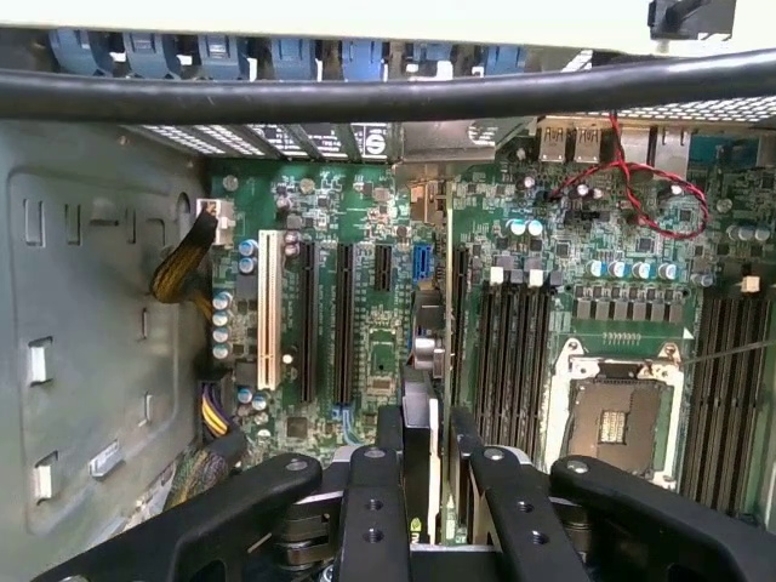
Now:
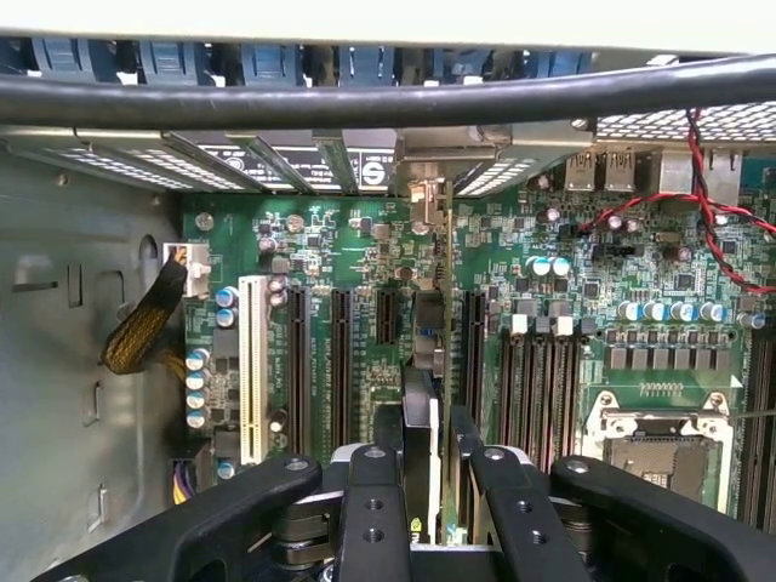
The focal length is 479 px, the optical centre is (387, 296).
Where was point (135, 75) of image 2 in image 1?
[190, 58]
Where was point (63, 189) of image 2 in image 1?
[124, 148]
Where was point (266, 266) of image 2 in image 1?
[282, 222]
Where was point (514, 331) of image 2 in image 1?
[492, 281]
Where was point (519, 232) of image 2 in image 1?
[500, 197]
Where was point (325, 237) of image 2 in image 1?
[333, 198]
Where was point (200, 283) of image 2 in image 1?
[226, 234]
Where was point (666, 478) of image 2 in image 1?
[623, 416]
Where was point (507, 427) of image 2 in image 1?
[485, 368]
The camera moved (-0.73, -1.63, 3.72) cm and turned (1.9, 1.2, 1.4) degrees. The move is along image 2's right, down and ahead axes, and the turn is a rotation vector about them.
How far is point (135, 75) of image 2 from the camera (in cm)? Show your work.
In image 1: (190, 58)
Lens distortion: small
With the camera's turn undone = (190, 58) rotated by (-1.9, -1.2, -1.4) degrees = (176, 80)
Disparity in x = 176 - 135 = 41 px
Pixels from centre = 176 - 387 = -211 px
Depth = (focal length · move right - pixels from centre · move ahead) / disparity = (479 · (-0.73) - (-211) · 3.72) / 41 = (-349.67 - (-784.92)) / 41 = 435.25 / 41 = 10.6 cm
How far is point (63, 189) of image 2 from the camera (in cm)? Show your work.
In image 1: (124, 148)
Lens distortion: small
With the camera's turn undone = (124, 148) rotated by (-1.9, -1.2, -1.4) degrees = (110, 170)
Disparity in x = 110 - 63 = 47 px
Pixels from centre = 110 - 387 = -277 px
Depth = (focal length · move right - pixels from centre · move ahead) / disparity = (479 · (-0.73) - (-277) · 3.72) / 47 = (-349.67 - (-1030.44)) / 47 = 680.77 / 47 = 14.5 cm
